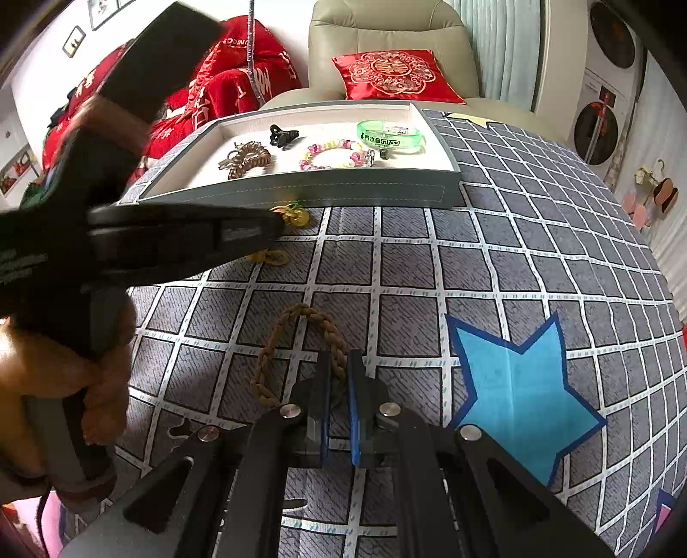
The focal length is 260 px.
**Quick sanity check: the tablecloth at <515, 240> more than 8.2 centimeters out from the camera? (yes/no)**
yes

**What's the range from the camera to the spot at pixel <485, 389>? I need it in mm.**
114

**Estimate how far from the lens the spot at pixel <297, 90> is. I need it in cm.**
70.4

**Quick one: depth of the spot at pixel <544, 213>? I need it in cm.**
18.8

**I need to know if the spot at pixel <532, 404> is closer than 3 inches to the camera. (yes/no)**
no

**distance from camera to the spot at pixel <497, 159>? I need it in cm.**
24.9

